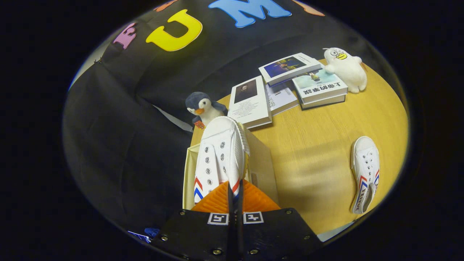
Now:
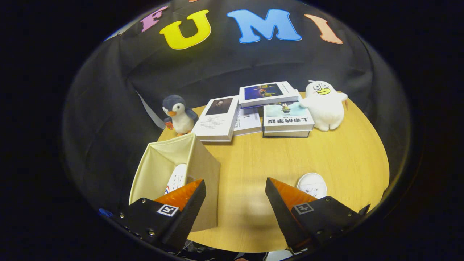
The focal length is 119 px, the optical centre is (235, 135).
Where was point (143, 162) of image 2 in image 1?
[187, 169]
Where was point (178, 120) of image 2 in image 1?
[208, 117]
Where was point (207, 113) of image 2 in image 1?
[235, 101]
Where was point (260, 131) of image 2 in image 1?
[297, 105]
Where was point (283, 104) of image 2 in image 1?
[310, 74]
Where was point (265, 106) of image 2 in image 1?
[294, 79]
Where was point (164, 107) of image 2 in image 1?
[188, 108]
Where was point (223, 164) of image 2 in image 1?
[272, 148]
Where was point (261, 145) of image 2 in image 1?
[303, 118]
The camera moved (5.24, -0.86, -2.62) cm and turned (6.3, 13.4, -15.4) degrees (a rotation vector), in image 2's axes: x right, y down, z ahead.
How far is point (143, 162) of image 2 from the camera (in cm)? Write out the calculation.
Same point in image 1: (187, 169)
Lens distortion: too large to triangulate
Depth by eye ~ 26.7 cm
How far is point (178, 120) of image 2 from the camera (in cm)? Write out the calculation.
Same point in image 1: (208, 117)
Lens distortion: too large to triangulate
Depth by eye ~ 47.7 cm
